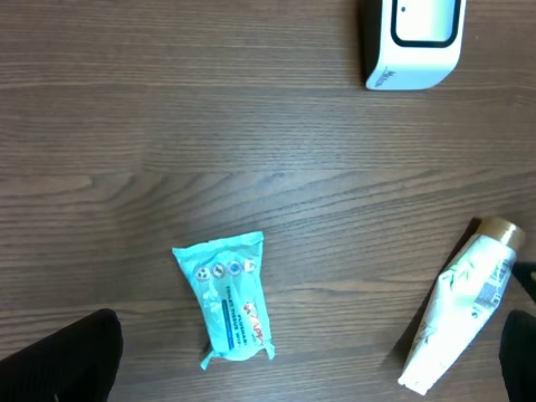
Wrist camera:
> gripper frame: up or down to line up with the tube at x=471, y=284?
For pointing at the tube at x=471, y=284, the required vertical shift in gripper coordinates is down.
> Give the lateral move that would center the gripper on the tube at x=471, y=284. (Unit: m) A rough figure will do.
About 0.18 m to the right, I think.
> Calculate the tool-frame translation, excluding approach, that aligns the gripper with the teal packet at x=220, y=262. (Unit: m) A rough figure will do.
The gripper should go 0.08 m to the left and 0.13 m down.
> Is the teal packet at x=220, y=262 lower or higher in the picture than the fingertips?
The teal packet at x=220, y=262 is higher in the picture.
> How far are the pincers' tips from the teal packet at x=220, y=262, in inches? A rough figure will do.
I'd put it at 11 in.
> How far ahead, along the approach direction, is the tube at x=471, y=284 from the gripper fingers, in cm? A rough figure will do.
The tube at x=471, y=284: 24 cm.
